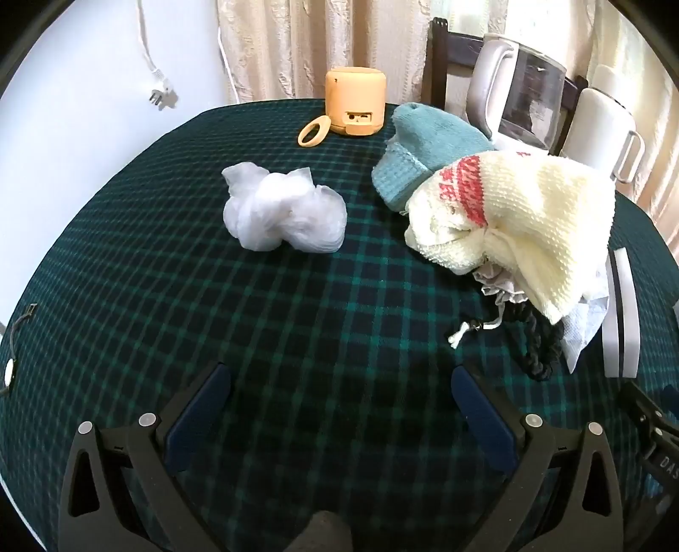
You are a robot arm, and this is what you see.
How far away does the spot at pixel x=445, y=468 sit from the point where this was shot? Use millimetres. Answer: Roughly 85 mm from the viewpoint.
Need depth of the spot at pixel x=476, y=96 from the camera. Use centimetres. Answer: Estimated at 20.7 cm.
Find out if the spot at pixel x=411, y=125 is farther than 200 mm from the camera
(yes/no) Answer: No
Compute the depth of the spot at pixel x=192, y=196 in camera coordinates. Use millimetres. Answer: I'd estimate 201 mm.
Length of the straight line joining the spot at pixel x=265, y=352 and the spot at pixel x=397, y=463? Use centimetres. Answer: I get 7.8 cm.
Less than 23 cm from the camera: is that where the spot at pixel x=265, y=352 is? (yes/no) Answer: Yes
